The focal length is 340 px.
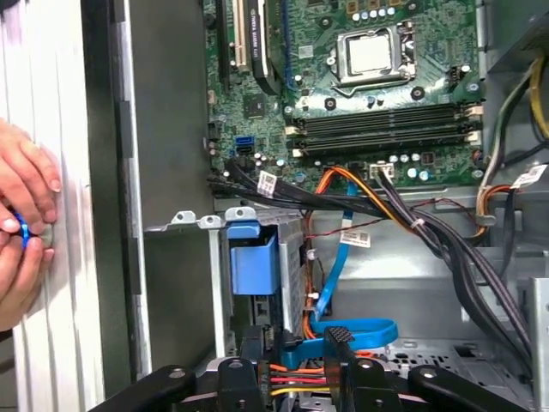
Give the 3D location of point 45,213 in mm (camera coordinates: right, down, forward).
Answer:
(-266, 3, 392)

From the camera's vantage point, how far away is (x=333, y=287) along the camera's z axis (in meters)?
0.279

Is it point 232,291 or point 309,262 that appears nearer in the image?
point 232,291

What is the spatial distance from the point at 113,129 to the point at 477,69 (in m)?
0.288

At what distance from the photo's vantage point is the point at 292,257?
21.1 centimetres

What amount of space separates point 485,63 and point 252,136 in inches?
8.38

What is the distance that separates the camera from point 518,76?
0.925 ft

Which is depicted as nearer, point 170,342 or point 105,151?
point 105,151

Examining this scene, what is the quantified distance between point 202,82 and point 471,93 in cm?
24.3

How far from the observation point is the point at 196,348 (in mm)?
285

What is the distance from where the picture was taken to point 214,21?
334mm

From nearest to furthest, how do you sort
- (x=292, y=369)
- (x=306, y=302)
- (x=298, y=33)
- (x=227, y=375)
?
(x=227, y=375) < (x=292, y=369) < (x=306, y=302) < (x=298, y=33)

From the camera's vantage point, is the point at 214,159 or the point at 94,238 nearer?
the point at 94,238

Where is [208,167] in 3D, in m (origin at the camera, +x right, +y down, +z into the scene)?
(-0.063, -0.042, 0.330)

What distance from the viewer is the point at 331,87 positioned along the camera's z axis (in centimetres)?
31.2

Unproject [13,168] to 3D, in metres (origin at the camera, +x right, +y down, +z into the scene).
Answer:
(-0.287, -0.047, 0.371)

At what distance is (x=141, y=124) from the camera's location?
216 mm

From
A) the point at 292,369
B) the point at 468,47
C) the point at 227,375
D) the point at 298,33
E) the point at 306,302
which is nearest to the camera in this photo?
the point at 227,375

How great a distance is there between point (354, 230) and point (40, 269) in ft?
1.200

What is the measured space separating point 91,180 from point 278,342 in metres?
0.138

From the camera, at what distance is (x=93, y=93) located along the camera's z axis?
187mm

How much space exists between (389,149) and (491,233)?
107 millimetres

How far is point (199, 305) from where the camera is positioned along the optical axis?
0.977ft
